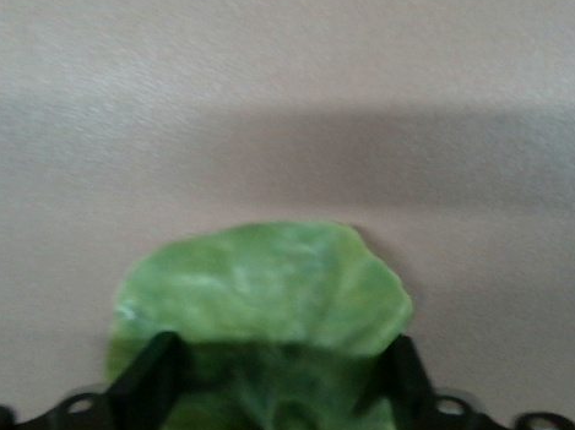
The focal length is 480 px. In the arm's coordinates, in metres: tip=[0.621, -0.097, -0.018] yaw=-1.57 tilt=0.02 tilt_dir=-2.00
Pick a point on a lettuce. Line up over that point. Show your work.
Lettuce: at (286, 310)
Going straight down, the gripper lands at: (283, 367)
Gap right in the picture: about 0.003 m
Gap up in the picture: about 0.030 m
Picture right, in the arm's axes = (cos(yaw), sin(yaw)) = (cos(-1.57), sin(-1.57)) = (0.001, -1.000)
Picture up, in the arm's axes = (-sin(yaw), cos(yaw)) = (1.000, 0.001)
Move = gap right * picture right + gap up * picture up = 0.003 * (0.001, -1.000) + 0.030 * (1.000, 0.001) = (0.030, -0.003) m
Target = tip + move = (0.621, -0.097) + (0.030, -0.003) = (0.651, -0.100) m
Distance to move = sqrt(0.030^2 + (-0.003)^2) = 0.030 m
Lined up to begin with (within 0.02 m)? 0.030 >= 0.02, so no
